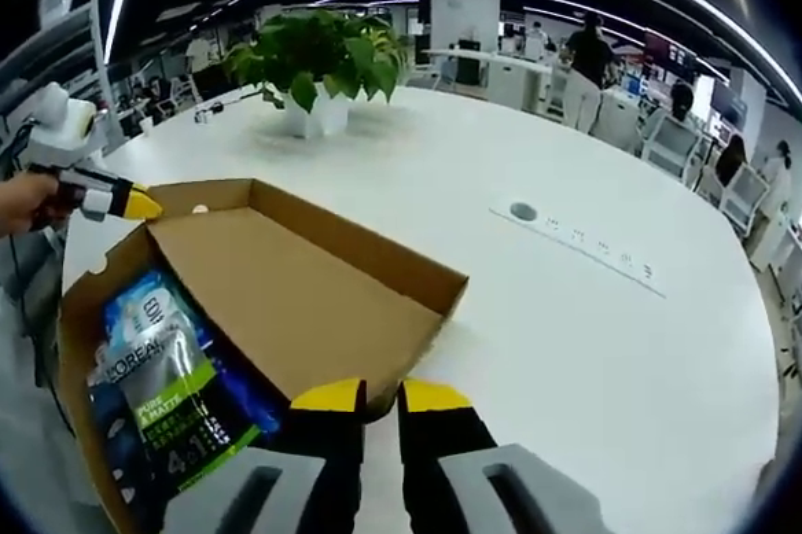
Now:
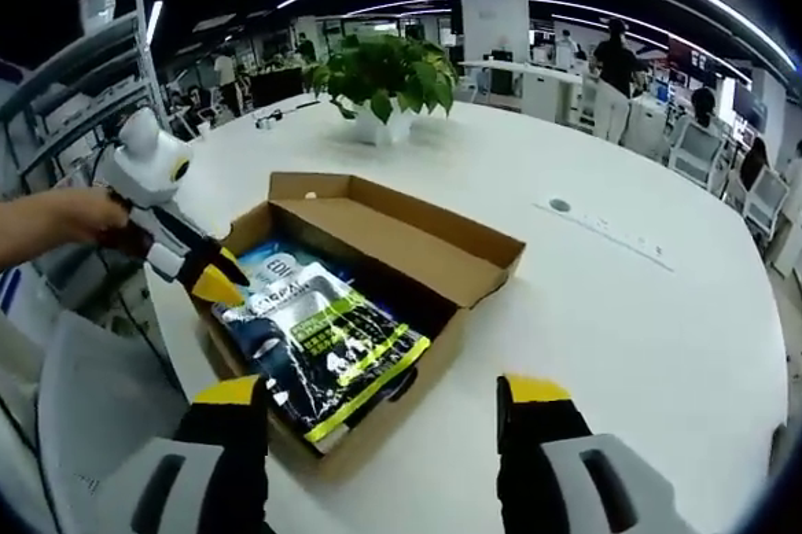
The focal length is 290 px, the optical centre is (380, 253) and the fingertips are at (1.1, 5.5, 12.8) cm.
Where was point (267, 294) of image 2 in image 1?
[125, 353]
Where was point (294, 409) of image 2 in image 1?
[142, 509]
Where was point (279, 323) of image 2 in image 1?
[128, 397]
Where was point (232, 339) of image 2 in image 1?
[95, 408]
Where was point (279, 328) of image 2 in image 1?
[128, 405]
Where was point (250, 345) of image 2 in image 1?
[104, 421]
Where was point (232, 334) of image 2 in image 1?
[92, 402]
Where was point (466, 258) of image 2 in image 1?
[389, 298]
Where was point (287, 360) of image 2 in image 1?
[133, 449]
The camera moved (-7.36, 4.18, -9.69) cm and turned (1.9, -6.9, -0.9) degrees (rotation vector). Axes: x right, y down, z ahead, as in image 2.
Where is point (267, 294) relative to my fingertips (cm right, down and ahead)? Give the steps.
Match in image 1: (125, 353)
Lens distortion: too large to triangulate
Depth ≈ 27.3 cm
Right of the camera ≈ -11.4 cm
Down from the camera ≈ 4.1 cm
Offset = (right, down, depth) − fingertips = (-11.4, 4.1, 27.3) − (1.1, 5.5, 12.8) = (-12.5, -1.4, 14.5) cm
Between the fingers? no
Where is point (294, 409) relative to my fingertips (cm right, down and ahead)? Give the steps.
Match in image 1: (142, 509)
Lens distortion: too large to triangulate
Depth ≈ 17.8 cm
Right of the camera ≈ -6.1 cm
Down from the camera ≈ 11.1 cm
Offset = (right, down, depth) − fingertips = (-6.1, 11.1, 17.8) − (1.1, 5.5, 12.8) = (-7.2, 5.6, 5.0) cm
Between the fingers? no
